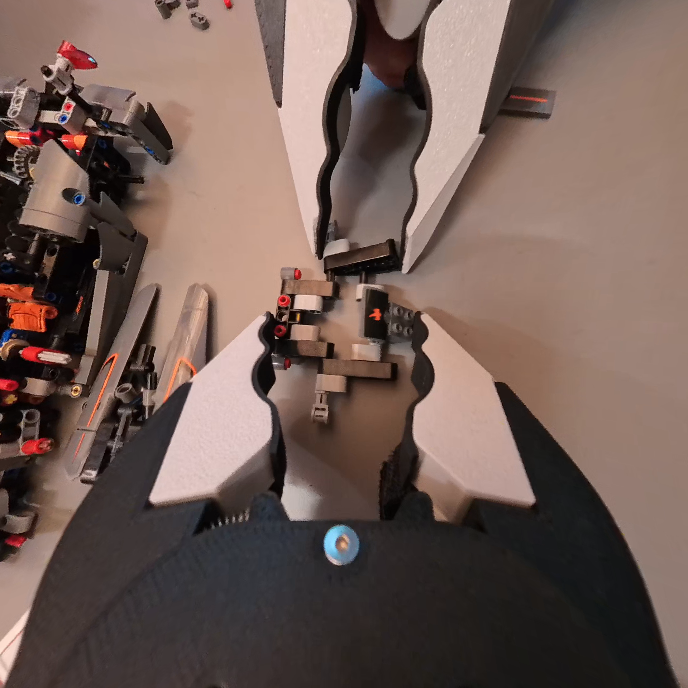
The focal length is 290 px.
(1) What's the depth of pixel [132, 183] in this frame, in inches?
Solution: 7.6 inches
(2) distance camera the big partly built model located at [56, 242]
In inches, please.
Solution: 5.7 inches
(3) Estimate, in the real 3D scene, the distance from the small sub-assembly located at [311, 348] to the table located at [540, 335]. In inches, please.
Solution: 4.6 inches
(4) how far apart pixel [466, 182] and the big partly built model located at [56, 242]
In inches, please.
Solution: 8.7 inches
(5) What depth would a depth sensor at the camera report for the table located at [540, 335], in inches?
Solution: 5.8 inches
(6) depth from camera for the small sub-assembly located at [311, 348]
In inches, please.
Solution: 5.7 inches
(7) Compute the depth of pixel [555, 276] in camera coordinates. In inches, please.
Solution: 6.0 inches
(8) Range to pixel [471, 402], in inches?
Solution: 3.2 inches
